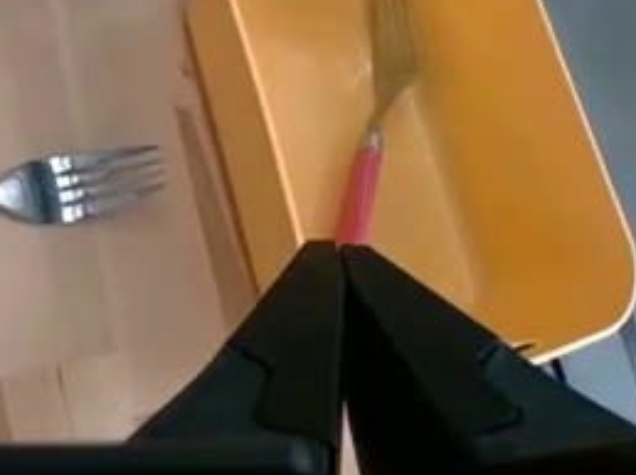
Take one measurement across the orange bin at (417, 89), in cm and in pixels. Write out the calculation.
True span ≈ 15.3 cm
Edge pixels: (228, 175), (561, 51)
Span in pixels = sqrt((561 - 228)^2 + (175 - 51)^2) = 355 px
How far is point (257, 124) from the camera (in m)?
0.288
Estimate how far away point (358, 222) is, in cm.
33.2
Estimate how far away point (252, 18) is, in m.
0.359
